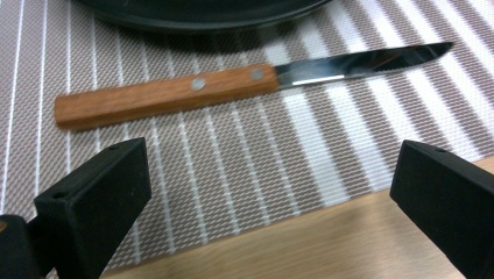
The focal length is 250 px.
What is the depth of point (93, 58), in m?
0.131
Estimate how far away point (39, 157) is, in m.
0.109
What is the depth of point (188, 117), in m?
0.119
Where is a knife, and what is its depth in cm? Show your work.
Pixel: (245, 79)
Endpoints: (54, 116), (449, 48)
Span in pixels = √((449 - 54)² + (116 - 48)²) = 401 px
True span ≈ 19.9 cm
Depth = focal length · true span / span in pixels = 250 · 19.9 / 401 = 12.4 cm
